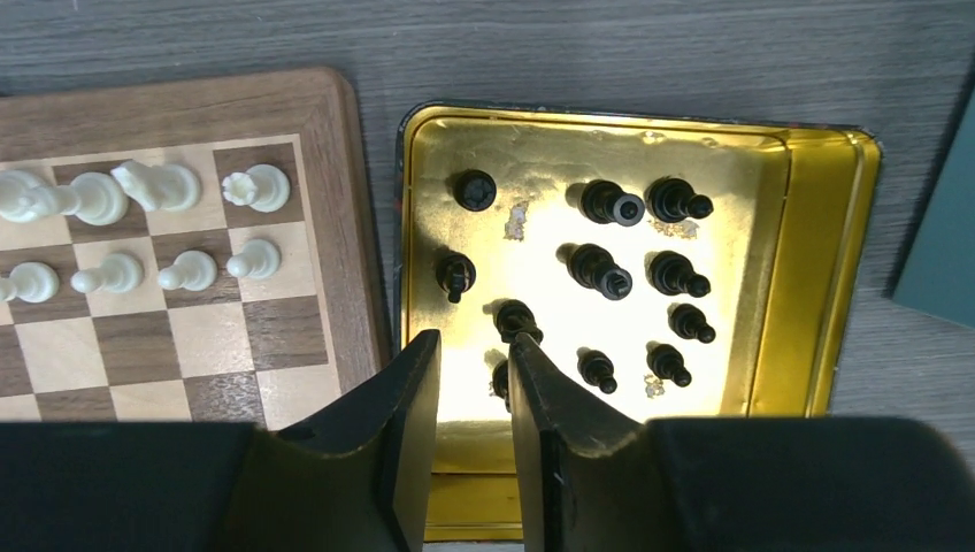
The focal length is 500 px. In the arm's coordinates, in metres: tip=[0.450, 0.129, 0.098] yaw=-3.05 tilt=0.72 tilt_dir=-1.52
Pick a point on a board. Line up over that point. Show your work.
Board: pixel (345, 207)
Where the gripper would land: (467, 294)
Gap right in the image ≈ -0.048 m
Gap up in the image ≈ 0.040 m
Image right, in the arm's axes = (cos(yaw), sin(yaw)) = (cos(-3.05), sin(-3.05)) = (-0.996, -0.091)
Image up, in the arm's axes = (-sin(yaw), cos(yaw)) = (0.091, -0.996)
Move = gap right × image right + gap up × image up = -0.048 × (-0.996, -0.091) + 0.040 × (0.091, -0.996) = (0.051, -0.035) m
New position = tip + move = (0.450, 0.129) + (0.051, -0.035) = (0.501, 0.094) m
Distance to move = √(0.051² + (-0.035)²) = 0.062 m
Lined up before the move (within 0.02 m)? 0.062 ≥ 0.02, so no
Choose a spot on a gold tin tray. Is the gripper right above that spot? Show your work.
Gold tin tray: pixel (829, 263)
Where the gripper would land: (467, 294)
Gap right in the image ≈ 0.143 m
Gap up in the image ≈ 0.018 m
Image right, in the arm's axes = (cos(yaw), sin(yaw)) = (cos(-3.05), sin(-3.05)) = (-0.996, -0.091)
Image up, in the arm's axes = (-sin(yaw), cos(yaw)) = (0.091, -0.996)
Move = gap right × image right + gap up × image up = 0.143 × (-0.996, -0.091) + 0.018 × (0.091, -0.996) = (-0.141, -0.031) m
New position = tip + move = (0.450, 0.129) + (-0.141, -0.031) = (0.309, 0.098) m
Distance to move = √((-0.141)² + (-0.031)²) = 0.144 m
Lined up (within 0.02 m)? 0.144 ≥ 0.02, so no
